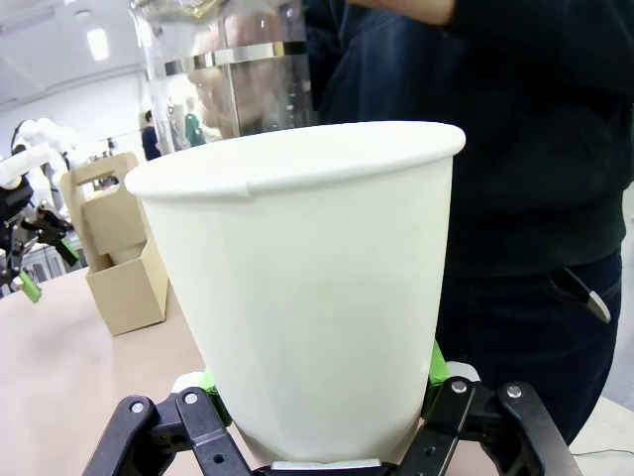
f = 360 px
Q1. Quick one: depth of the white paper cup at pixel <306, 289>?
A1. 67 millimeters or so.

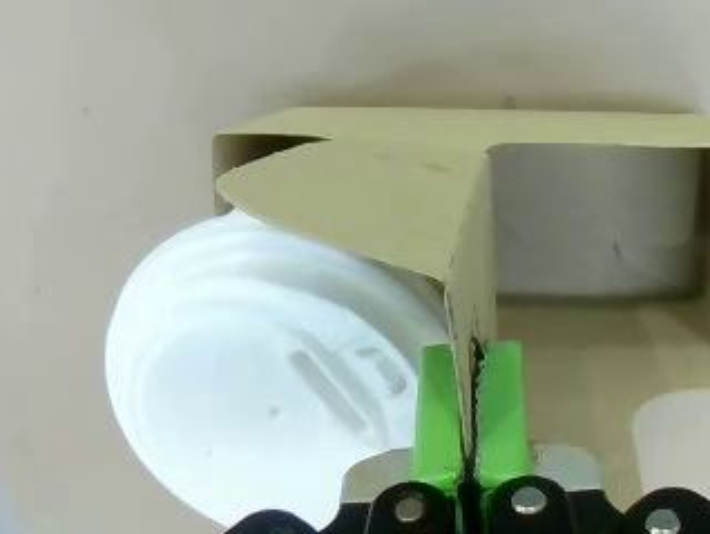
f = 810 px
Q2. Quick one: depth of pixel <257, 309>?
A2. 183 millimeters or so.

